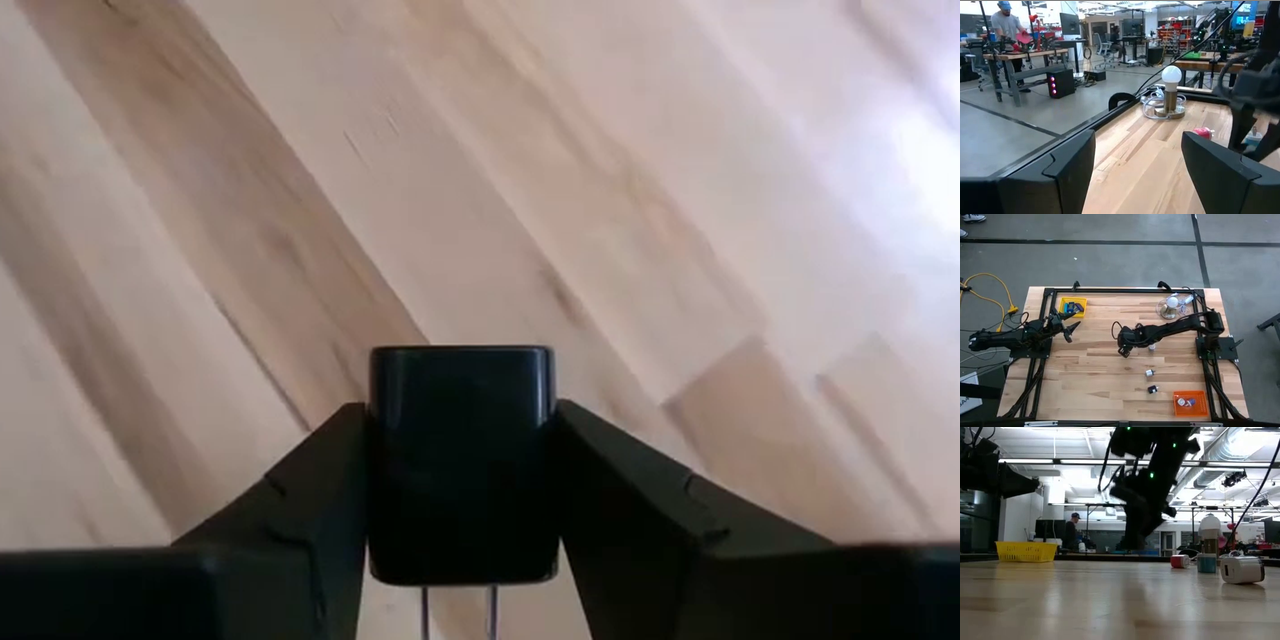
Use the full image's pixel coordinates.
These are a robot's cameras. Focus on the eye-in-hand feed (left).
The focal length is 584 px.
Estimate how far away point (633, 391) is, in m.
0.170
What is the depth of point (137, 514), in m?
0.160
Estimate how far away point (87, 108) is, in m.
0.178
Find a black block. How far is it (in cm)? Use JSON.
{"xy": [462, 457], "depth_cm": 9.7}
